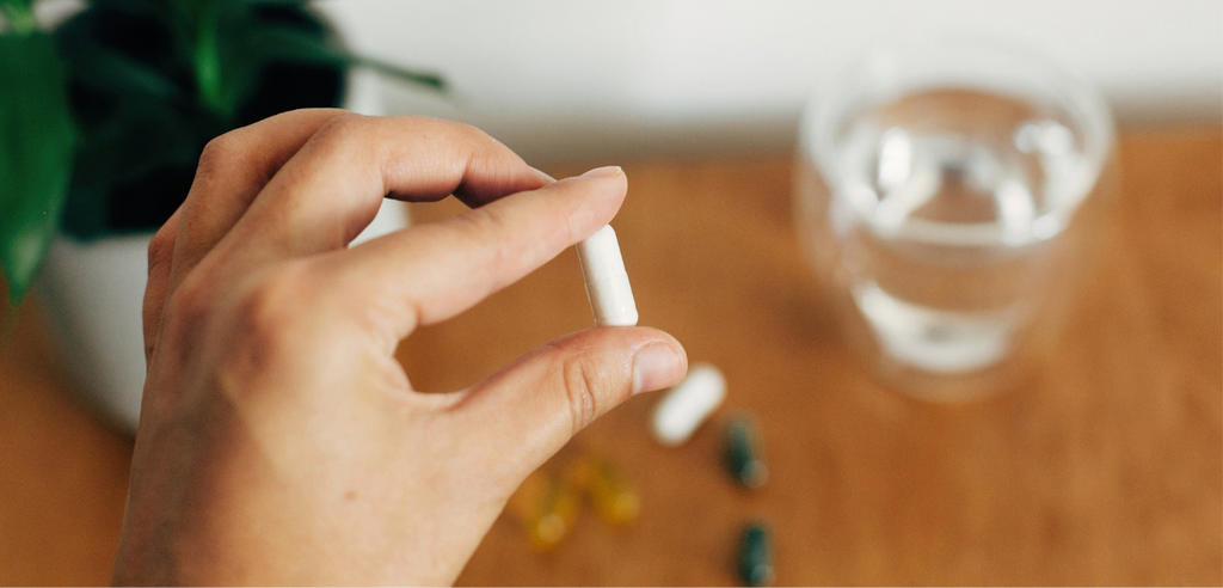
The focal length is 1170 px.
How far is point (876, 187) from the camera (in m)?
0.32
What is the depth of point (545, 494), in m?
0.28
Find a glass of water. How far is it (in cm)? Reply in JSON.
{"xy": [952, 209], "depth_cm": 31.4}
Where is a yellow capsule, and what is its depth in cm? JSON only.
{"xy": [545, 508], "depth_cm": 27.4}
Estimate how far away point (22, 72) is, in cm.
22.7
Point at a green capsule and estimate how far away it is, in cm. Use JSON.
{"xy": [745, 453], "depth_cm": 28.1}
